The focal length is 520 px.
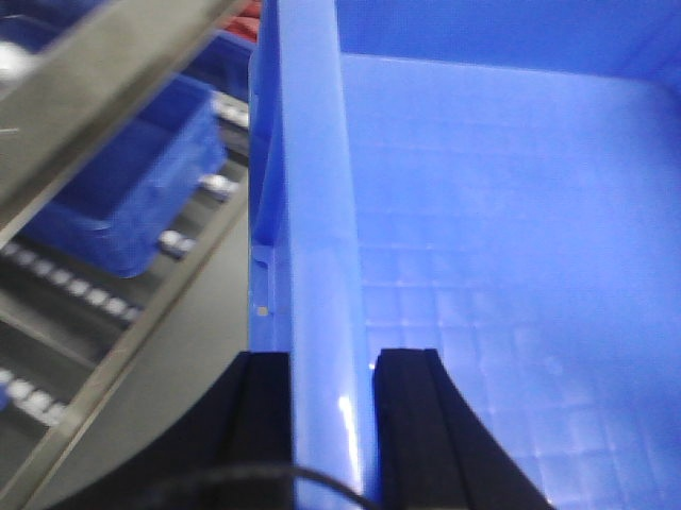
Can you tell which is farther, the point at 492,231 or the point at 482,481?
the point at 492,231

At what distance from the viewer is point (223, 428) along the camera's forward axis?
0.278ft

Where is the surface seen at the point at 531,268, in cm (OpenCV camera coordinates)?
(11.8, 2.1, 30.7)

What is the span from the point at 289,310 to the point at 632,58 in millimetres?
361

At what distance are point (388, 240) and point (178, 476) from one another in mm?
232

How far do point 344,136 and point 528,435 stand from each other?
218mm

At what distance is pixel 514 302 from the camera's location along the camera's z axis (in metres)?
0.29

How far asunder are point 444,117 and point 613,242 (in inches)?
5.02

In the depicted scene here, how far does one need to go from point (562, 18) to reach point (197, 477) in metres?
0.38

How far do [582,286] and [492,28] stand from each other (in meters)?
0.18

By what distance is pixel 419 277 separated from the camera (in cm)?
29.1

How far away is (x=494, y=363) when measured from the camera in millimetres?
278

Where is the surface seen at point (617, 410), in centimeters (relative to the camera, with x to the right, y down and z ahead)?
(15.4, 9.5, 28.3)

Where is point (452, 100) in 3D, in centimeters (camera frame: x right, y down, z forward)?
(8.0, -8.5, 34.1)

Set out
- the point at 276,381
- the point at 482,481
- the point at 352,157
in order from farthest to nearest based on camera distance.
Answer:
1. the point at 352,157
2. the point at 276,381
3. the point at 482,481

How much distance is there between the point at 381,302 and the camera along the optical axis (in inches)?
10.95

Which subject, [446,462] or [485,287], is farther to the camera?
[485,287]

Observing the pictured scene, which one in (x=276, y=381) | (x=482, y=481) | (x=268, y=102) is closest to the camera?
(x=482, y=481)

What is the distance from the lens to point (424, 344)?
11.72 inches

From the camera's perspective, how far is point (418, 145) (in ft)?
1.06

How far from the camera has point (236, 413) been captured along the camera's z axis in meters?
0.09

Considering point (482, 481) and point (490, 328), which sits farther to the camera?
point (490, 328)

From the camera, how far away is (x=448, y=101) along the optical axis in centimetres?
34.0
